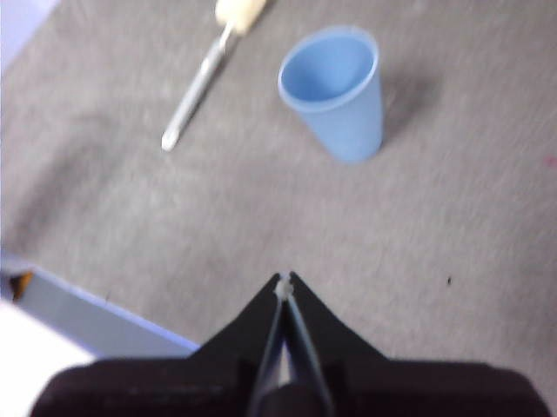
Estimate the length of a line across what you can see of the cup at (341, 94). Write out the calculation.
True size ≈ 7.8 cm
Edge pixels: (283, 99), (380, 92)
Apparent size = √((380 - 283)² + (99 - 92)²) = 97 px
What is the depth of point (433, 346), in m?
0.30
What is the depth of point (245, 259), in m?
0.39
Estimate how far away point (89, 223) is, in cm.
49.9
